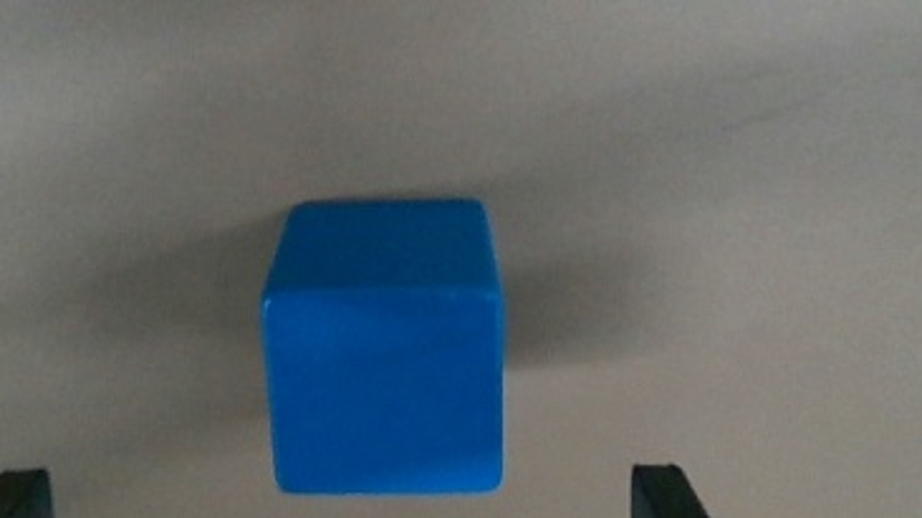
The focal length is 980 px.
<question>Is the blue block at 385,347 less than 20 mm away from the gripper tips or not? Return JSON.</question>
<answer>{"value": false}</answer>
